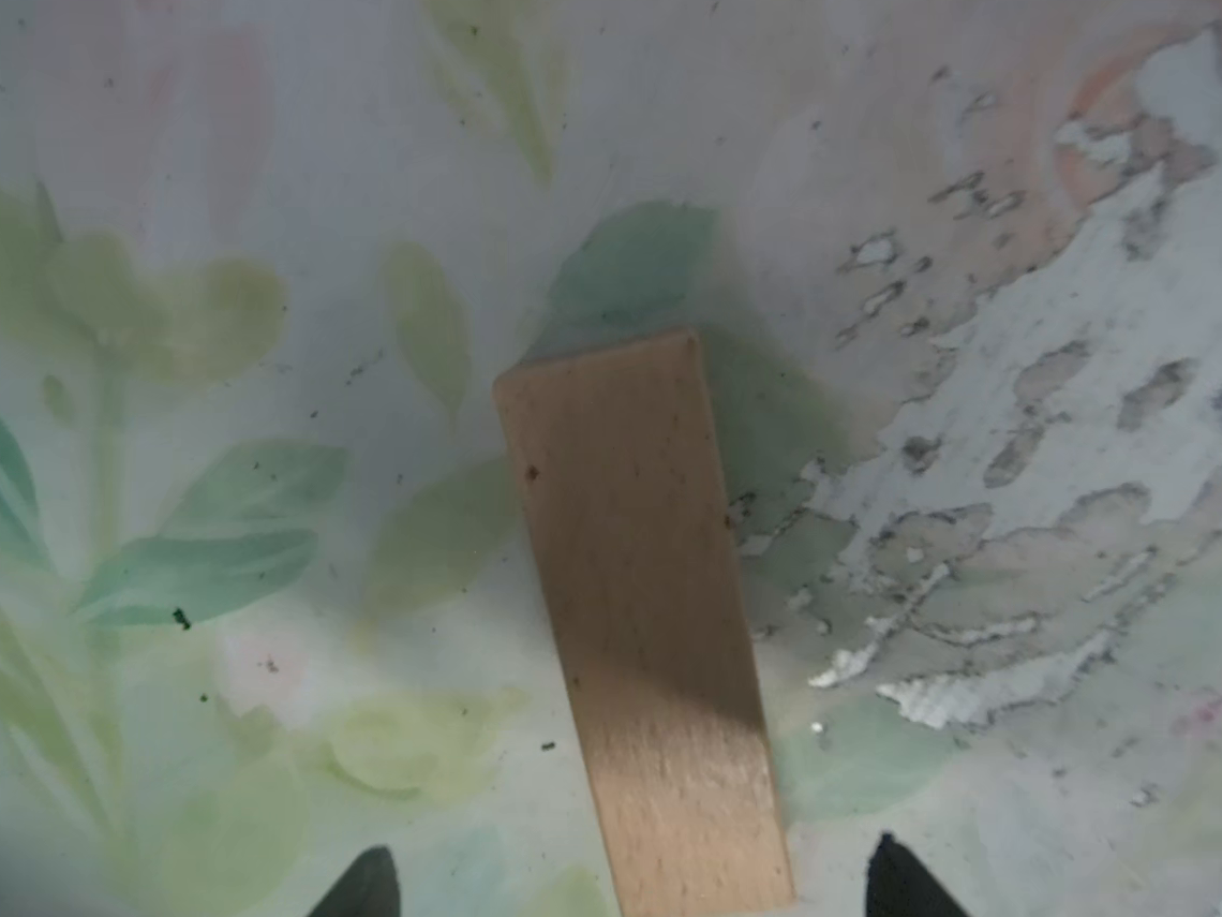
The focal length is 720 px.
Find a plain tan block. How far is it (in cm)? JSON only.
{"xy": [642, 630], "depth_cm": 10.5}
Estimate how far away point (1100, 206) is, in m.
0.10
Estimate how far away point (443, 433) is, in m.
0.12
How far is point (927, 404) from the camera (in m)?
0.11
